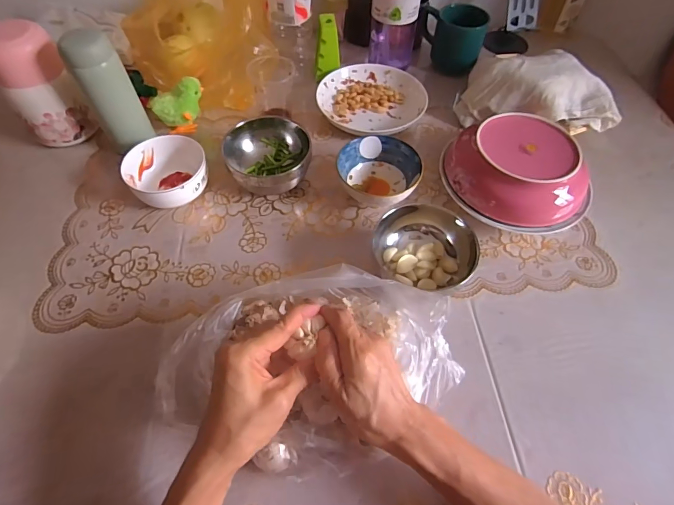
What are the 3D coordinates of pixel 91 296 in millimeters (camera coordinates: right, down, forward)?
(-290, 52, 464)

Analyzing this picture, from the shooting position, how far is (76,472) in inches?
14.16

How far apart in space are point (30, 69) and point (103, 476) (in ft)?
1.630

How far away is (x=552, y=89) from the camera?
1.868ft

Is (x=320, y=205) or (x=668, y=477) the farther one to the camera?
(x=320, y=205)

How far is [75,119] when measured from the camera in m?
0.573

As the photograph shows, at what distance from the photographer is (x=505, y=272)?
1.608ft

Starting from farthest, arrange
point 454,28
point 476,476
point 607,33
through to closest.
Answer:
point 607,33 > point 454,28 > point 476,476

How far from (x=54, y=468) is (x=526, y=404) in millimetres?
460

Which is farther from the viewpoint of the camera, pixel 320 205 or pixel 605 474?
pixel 320 205

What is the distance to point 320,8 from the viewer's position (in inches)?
29.00

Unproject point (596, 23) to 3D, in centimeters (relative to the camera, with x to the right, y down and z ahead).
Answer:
(85.3, -75.3, 129.0)

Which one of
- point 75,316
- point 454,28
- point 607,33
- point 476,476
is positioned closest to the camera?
point 476,476

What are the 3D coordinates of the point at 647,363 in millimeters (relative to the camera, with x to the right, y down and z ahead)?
(337, 120, 426)

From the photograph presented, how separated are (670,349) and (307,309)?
40.8cm

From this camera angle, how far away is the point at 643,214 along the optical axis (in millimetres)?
564

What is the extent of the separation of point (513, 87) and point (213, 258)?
0.495 meters

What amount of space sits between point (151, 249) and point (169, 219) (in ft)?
0.158

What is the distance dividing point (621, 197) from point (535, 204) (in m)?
0.191

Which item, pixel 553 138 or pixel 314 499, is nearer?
pixel 314 499

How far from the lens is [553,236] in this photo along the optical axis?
52.8 centimetres

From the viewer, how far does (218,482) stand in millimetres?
277

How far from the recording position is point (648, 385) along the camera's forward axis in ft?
1.357
